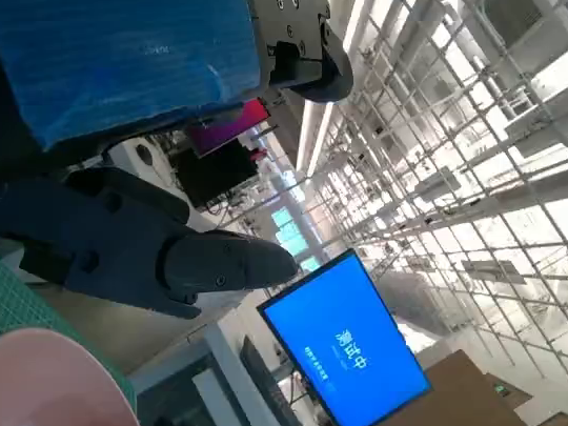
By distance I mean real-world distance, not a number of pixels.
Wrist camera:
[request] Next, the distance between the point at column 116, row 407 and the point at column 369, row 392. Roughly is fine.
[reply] 3 ft
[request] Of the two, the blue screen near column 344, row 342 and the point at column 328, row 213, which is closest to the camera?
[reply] the blue screen near column 344, row 342
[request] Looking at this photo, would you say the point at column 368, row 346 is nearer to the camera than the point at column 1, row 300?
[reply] no
